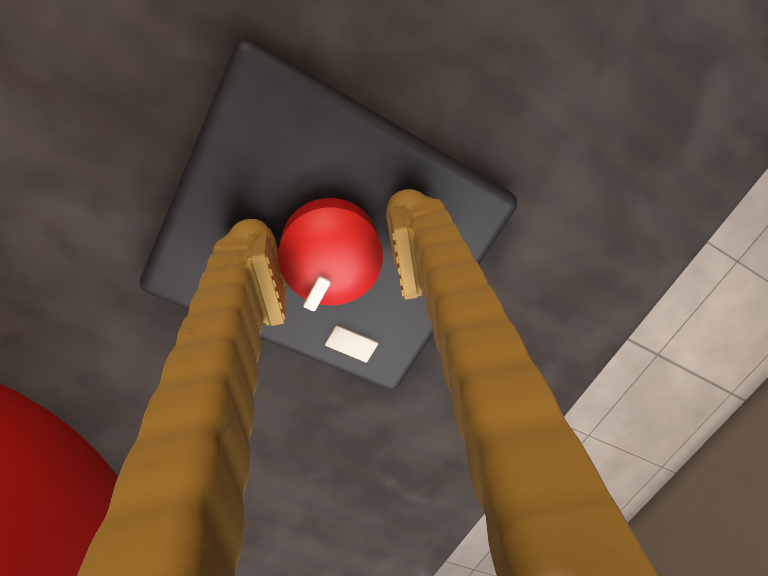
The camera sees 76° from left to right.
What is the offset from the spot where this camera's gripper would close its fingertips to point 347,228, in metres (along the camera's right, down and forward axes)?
(0.007, -0.008, -0.018)

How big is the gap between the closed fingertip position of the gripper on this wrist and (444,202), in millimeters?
58

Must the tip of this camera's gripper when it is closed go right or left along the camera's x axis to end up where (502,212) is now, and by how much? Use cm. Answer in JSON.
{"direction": "right", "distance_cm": 8.2}

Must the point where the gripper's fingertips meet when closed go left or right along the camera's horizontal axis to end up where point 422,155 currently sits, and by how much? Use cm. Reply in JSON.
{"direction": "right", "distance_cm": 4.1}

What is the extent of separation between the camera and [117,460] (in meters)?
0.30

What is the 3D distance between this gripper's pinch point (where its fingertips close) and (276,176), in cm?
4.3

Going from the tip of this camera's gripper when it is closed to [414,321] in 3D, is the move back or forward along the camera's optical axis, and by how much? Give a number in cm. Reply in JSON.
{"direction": "forward", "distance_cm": 3.1}

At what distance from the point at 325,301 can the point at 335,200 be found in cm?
4.7

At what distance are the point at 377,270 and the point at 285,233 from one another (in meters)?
0.04

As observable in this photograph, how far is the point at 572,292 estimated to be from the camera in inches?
11.22

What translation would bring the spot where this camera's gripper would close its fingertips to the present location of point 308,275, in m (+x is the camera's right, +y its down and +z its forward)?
(-0.011, 0.013, -0.015)

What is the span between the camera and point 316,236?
0.695 feet

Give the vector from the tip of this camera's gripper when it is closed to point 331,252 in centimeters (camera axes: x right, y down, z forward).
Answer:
(0.0, 0.3, -1.8)

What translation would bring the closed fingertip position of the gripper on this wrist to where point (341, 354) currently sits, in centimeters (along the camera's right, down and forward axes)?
(0.0, 5.5, 3.4)

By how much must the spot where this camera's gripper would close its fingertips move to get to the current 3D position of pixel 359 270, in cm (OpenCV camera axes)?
(1.2, 1.0, -1.2)

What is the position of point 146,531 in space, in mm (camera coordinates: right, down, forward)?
(-39, 40, 81)

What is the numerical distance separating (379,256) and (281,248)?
4.4 cm

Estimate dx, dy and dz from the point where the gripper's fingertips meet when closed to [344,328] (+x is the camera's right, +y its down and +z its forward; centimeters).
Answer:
(0.2, 4.0, 2.6)

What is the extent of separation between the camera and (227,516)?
0.10 metres

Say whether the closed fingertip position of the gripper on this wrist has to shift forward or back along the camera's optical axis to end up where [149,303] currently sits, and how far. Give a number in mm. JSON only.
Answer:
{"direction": "forward", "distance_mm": 26}
